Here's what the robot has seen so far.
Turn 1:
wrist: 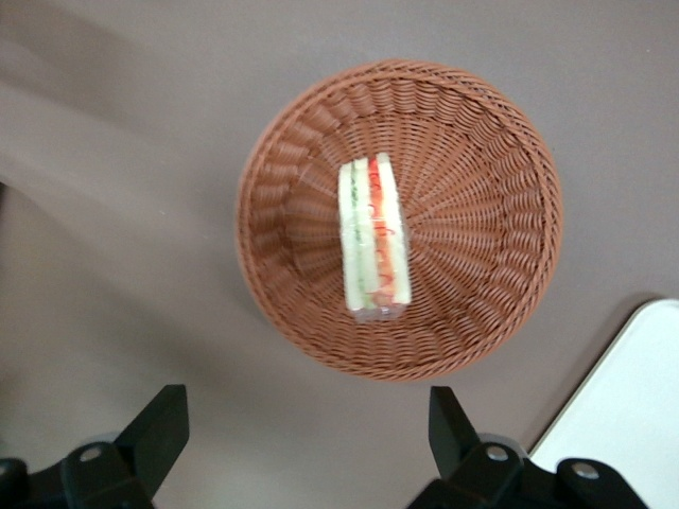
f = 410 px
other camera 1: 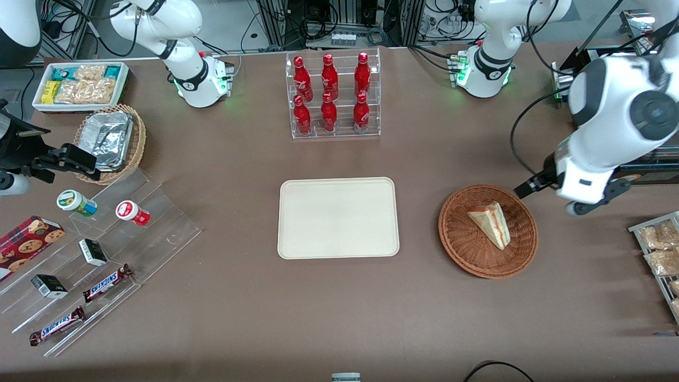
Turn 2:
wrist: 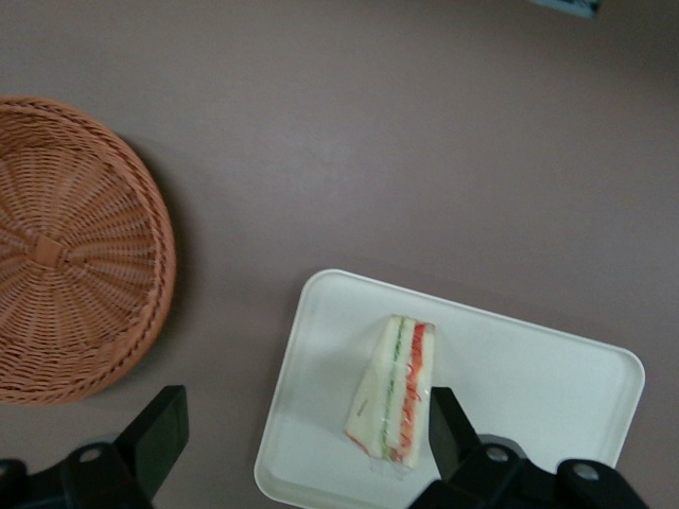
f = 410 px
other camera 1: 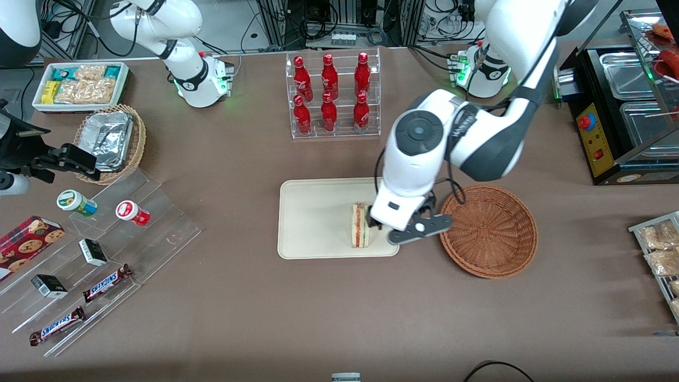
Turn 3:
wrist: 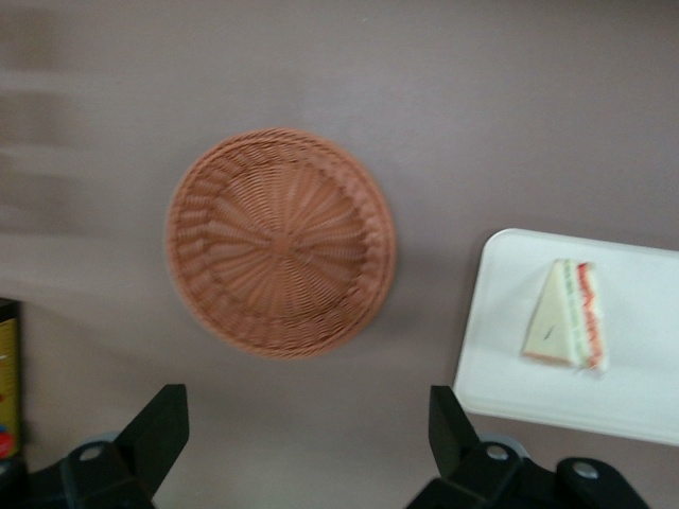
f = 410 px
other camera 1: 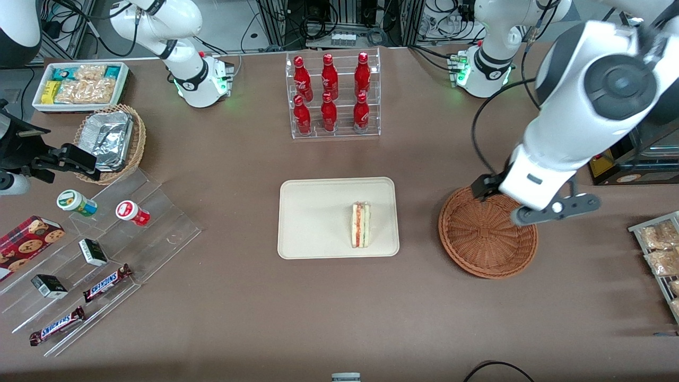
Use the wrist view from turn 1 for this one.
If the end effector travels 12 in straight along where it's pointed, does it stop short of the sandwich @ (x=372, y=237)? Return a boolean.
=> false
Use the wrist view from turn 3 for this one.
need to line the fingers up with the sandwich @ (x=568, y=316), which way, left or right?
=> right
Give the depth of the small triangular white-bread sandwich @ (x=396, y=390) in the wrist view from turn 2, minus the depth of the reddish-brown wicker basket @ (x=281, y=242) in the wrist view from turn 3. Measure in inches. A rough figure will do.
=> -7
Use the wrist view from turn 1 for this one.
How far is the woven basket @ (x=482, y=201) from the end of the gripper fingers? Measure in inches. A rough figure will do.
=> 12
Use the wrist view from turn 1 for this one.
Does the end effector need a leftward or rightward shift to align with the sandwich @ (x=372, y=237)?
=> right
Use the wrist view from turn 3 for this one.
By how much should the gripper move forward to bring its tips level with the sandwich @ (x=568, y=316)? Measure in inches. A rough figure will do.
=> 13
